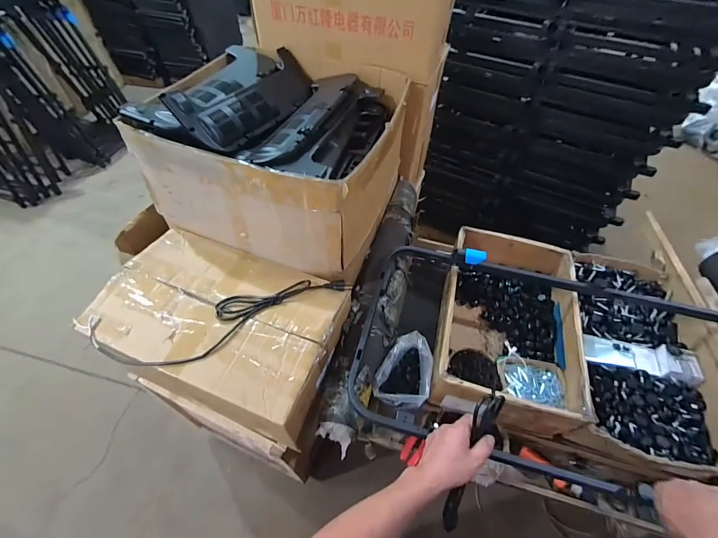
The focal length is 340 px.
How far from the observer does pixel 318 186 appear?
0.66 meters

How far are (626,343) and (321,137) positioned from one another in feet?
3.29

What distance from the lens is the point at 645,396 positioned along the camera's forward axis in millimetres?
875

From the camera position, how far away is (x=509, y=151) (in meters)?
1.56

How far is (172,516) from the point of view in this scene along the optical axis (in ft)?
4.31

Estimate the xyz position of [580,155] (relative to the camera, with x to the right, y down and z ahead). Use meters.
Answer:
(0.937, -0.479, 1.435)

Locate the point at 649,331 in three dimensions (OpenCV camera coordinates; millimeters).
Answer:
(827, 178, 967)

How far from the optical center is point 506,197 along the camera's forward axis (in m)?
1.68

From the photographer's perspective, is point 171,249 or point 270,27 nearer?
point 171,249

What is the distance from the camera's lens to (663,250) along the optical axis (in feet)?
3.50

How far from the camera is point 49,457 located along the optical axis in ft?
4.85

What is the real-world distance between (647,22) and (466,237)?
908 millimetres

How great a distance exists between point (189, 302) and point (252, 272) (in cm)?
15.8

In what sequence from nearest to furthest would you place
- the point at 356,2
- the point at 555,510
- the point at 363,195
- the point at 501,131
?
the point at 363,195 < the point at 356,2 < the point at 555,510 < the point at 501,131

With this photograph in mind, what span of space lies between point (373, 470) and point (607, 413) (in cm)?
85.1

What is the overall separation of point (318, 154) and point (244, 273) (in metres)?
0.35

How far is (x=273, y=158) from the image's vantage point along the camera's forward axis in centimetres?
74.8

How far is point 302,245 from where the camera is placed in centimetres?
82.8

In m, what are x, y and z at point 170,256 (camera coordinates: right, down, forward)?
(-0.485, -0.033, 0.872)

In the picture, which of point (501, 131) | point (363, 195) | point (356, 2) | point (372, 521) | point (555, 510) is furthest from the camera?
point (501, 131)

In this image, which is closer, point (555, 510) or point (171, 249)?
point (171, 249)

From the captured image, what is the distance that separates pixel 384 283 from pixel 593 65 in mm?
1152
